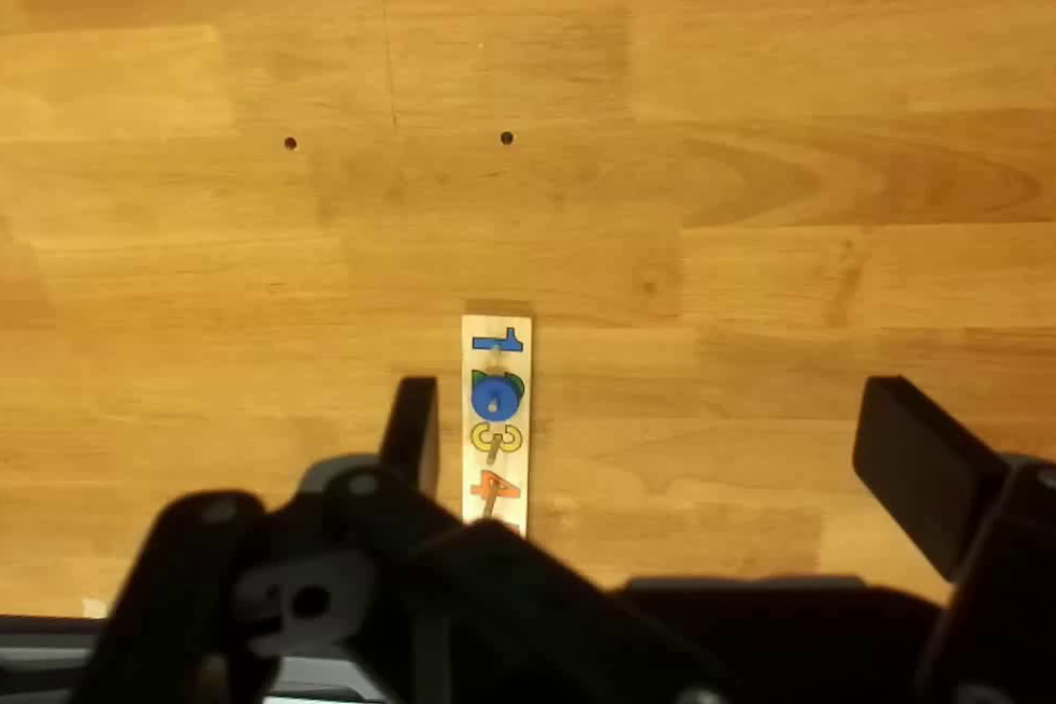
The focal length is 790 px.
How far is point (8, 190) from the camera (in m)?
0.62
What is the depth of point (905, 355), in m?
0.58
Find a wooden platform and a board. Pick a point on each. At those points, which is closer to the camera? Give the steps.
Wooden platform: at (842, 175), depth ~ 53.8 cm
Board: at (494, 431), depth ~ 63.5 cm
Compare the depths: 53.8 < 63.5
Closer: wooden platform
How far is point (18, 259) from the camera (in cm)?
64.6
